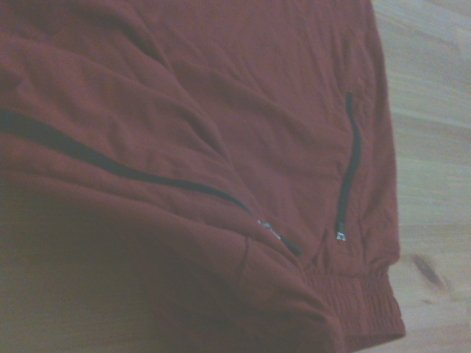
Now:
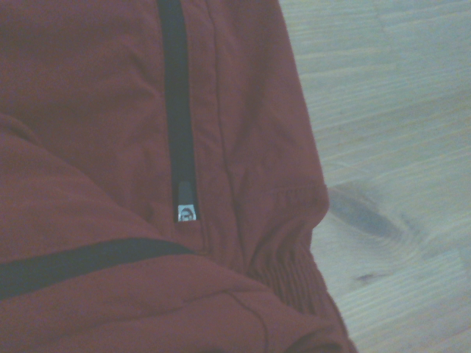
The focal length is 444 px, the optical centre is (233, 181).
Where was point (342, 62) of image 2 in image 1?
[428, 193]
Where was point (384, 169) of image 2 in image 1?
[439, 252]
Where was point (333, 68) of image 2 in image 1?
[424, 195]
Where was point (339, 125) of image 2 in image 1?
[423, 224]
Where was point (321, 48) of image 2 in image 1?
[420, 184]
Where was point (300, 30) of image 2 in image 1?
[413, 172]
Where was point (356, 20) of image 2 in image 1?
[436, 174]
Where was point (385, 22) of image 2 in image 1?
[448, 178]
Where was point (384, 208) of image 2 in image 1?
[437, 271]
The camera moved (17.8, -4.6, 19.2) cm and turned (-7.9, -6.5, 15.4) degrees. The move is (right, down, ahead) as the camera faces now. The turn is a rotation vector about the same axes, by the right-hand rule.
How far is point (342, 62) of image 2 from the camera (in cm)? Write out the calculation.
Same point in image 1: (428, 193)
Lens distortion: small
With the camera's turn undone = (428, 193) rotated by (7.9, 6.5, -15.4) degrees = (482, 68)
Shift in x = 482 - 342 = 140 px
Pixels from centre = 482 - 233 = 249 px
Depth = (focal length * move right - pixels from centre * move ahead) / shift = (444 * 17.8 - 249 * 19.2) / 140 = (7903.2 - 4780.8) / 140 = 3122.4 / 140 = 22.3 cm
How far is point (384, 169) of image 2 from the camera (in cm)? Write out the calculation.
Same point in image 1: (439, 252)
Lens distortion: small
With the camera's turn undone = (439, 252) rotated by (7.9, 6.5, -15.4) degrees = (506, 126)
Shift in x = 506 - 384 = 122 px
Pixels from centre = 506 - 233 = 273 px
Depth = (focal length * move right - pixels from centre * move ahead) / shift = (444 * 17.8 - 273 * 19.2) / 122 = (7903.2 - 5241.6) / 122 = 2661.6 / 122 = 21.8 cm
